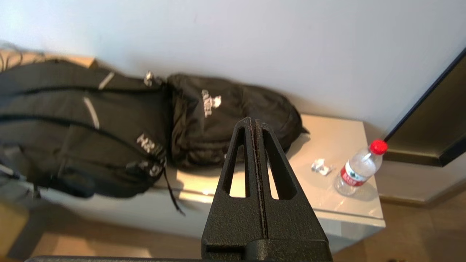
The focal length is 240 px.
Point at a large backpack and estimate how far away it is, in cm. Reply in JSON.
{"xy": [86, 117], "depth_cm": 48.7}
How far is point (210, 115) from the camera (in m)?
0.64
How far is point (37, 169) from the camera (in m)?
0.47
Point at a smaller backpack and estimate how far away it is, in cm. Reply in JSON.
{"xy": [214, 101], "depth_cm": 65.9}
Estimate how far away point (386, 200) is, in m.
1.23
